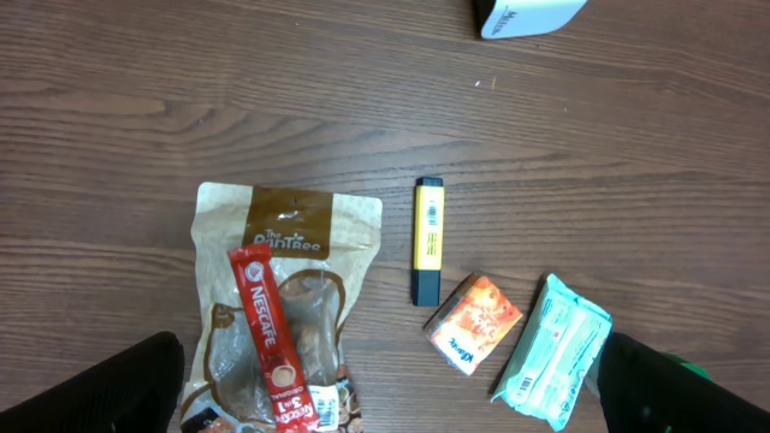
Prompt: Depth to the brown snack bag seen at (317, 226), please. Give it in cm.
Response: 33 cm.

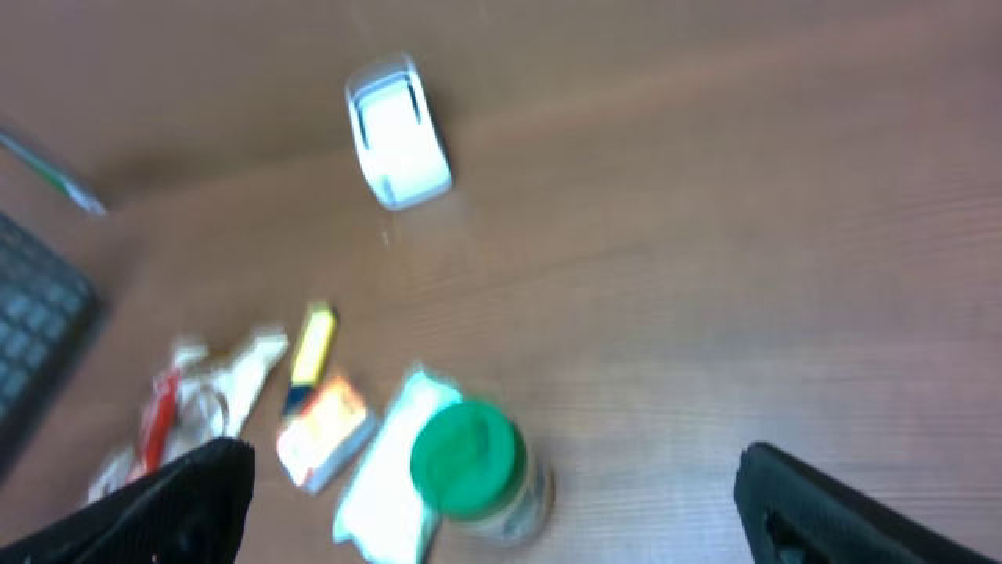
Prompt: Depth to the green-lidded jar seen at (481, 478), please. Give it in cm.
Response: 27 cm.

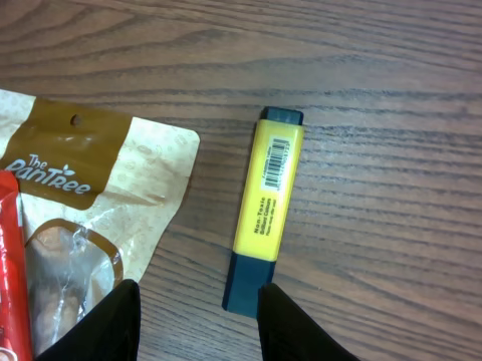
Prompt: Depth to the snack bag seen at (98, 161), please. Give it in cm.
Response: 19 cm.

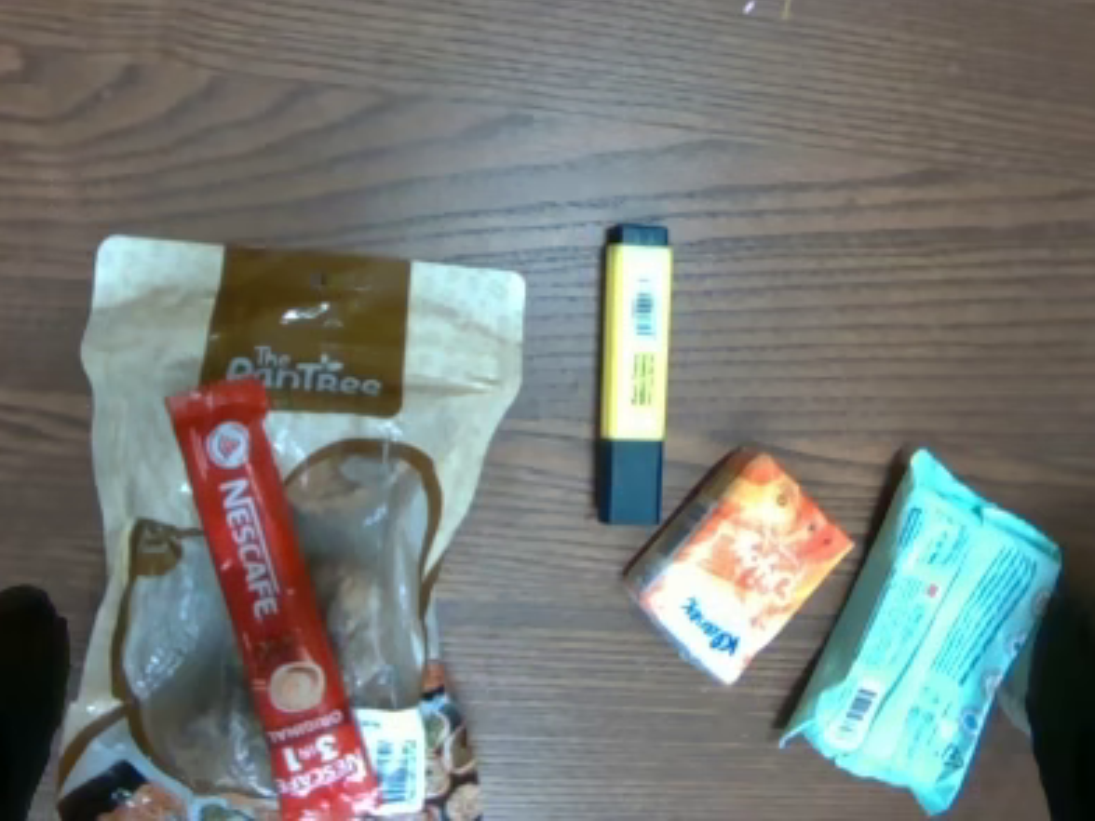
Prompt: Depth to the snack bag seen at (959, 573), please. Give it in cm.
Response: 36 cm.

